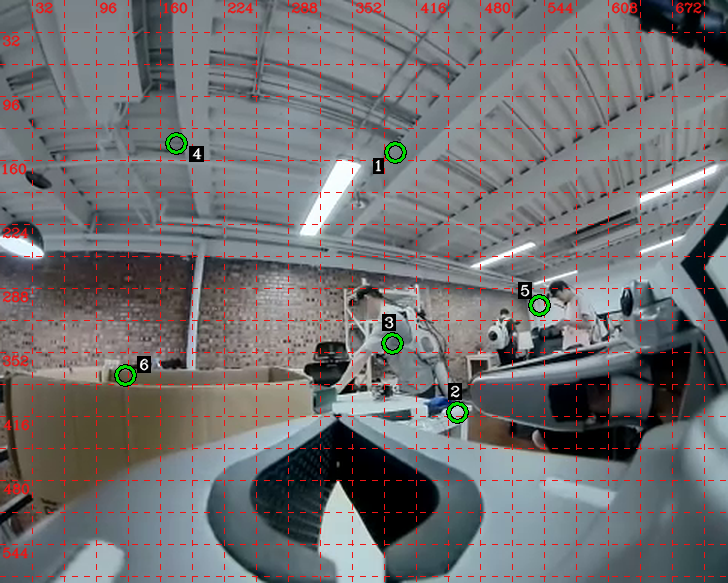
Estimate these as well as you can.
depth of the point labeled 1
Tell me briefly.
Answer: Looks like 2.08 m.
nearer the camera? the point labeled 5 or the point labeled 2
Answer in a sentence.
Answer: The nearer one is the point labeled 2.
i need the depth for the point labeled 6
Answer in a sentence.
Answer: Its depth is about 0.32 m.
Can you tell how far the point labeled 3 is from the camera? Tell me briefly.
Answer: Roughly 1.55 m from the viewpoint.
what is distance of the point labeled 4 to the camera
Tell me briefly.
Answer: About 1.52 m from the camera.
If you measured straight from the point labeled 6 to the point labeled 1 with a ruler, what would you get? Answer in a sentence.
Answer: I get 2.49 m.
